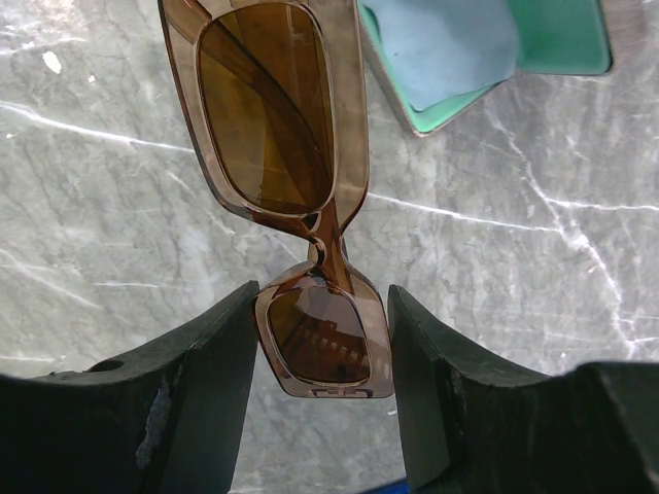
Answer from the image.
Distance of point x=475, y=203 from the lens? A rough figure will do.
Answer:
10 inches.
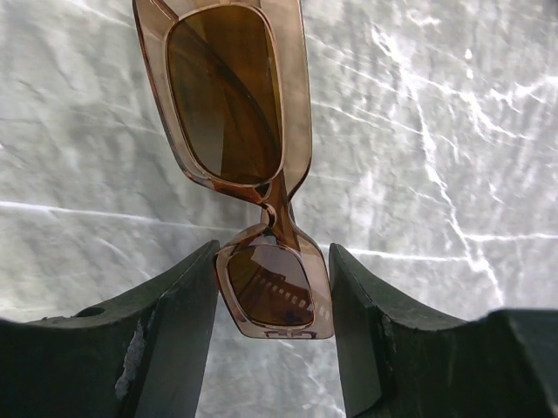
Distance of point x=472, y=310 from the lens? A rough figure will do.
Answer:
12 inches.
